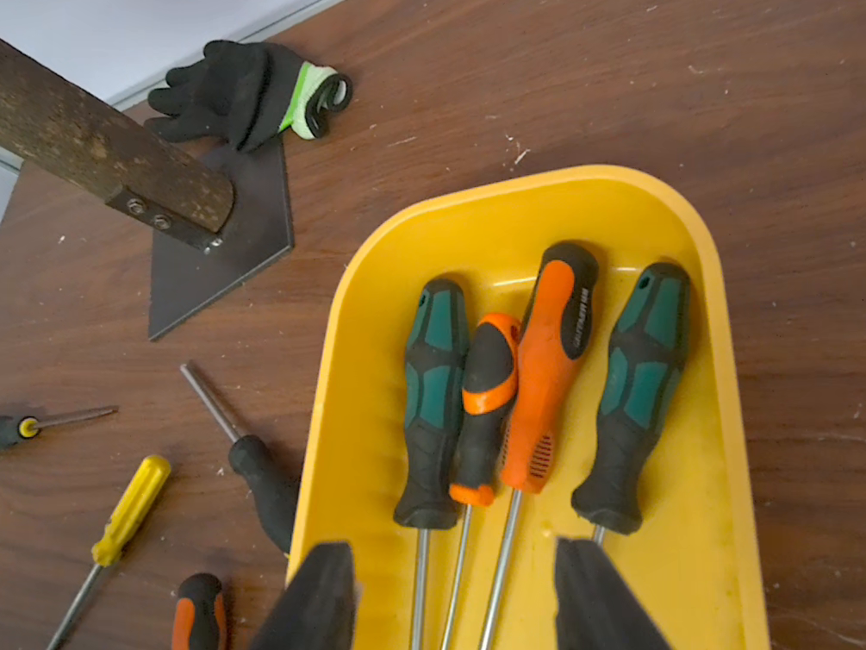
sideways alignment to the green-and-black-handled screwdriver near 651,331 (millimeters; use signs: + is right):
85
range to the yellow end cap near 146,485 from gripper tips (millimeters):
345
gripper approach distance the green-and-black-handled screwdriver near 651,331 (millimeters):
127
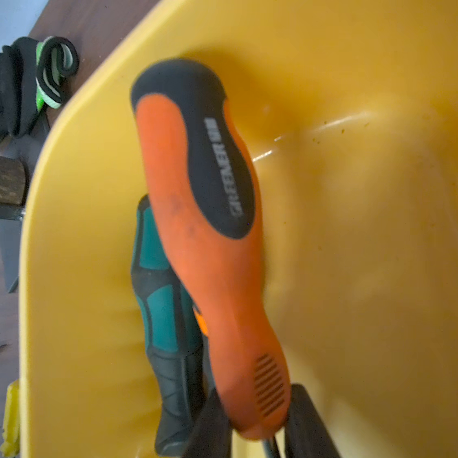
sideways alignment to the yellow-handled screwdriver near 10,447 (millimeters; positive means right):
-212
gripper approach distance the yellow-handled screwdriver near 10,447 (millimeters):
78
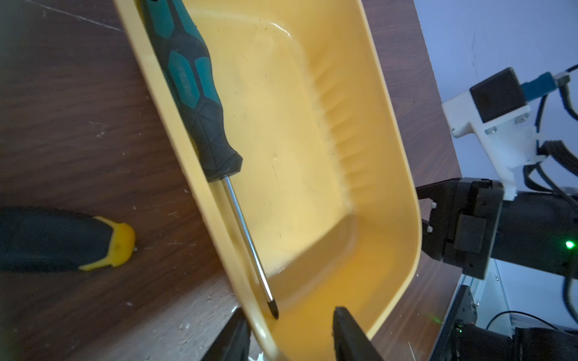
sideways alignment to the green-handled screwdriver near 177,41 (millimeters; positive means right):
-60
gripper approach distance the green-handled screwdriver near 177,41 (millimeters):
69
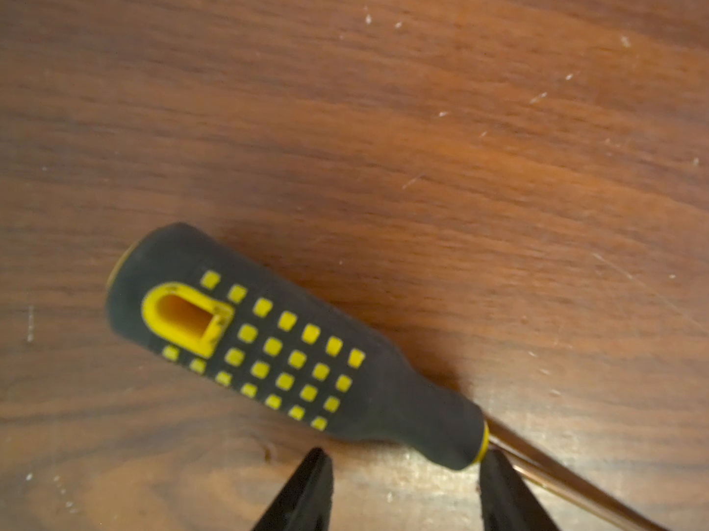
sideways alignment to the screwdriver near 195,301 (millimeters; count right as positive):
-38
